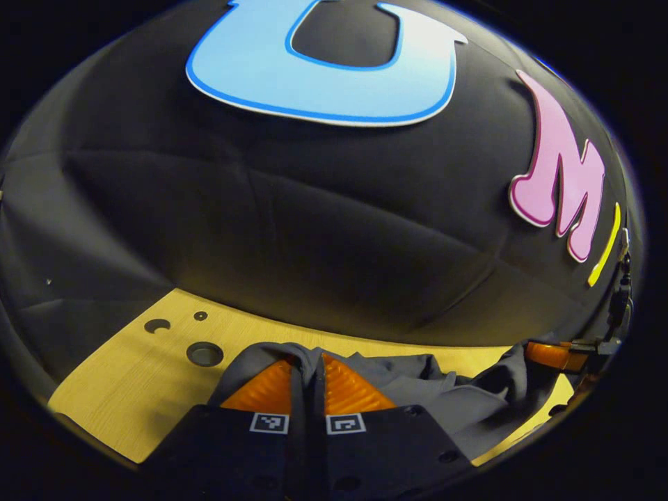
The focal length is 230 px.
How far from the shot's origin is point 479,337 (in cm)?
35.9

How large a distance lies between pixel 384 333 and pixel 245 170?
1.117 ft

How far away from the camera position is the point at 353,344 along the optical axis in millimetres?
350

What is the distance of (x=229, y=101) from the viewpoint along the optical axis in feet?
0.51

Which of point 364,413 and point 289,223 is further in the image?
point 289,223

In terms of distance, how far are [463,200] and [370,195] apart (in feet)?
0.35

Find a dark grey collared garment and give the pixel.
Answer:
(422,390)

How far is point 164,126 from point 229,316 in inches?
13.45

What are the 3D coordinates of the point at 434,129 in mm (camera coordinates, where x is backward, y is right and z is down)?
(-175, 104, -135)

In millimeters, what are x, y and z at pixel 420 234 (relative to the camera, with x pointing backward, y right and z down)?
(-235, 97, -20)

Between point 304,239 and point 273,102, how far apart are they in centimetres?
17.0

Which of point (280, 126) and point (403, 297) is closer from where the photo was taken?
point (280, 126)

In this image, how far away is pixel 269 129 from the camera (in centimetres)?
18.0

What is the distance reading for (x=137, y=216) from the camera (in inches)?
9.14

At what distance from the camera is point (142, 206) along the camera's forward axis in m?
0.22

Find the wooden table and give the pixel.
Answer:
(129, 390)

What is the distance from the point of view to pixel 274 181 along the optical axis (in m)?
0.21

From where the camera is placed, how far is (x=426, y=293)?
11.20 inches

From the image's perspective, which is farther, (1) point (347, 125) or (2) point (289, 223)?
(2) point (289, 223)
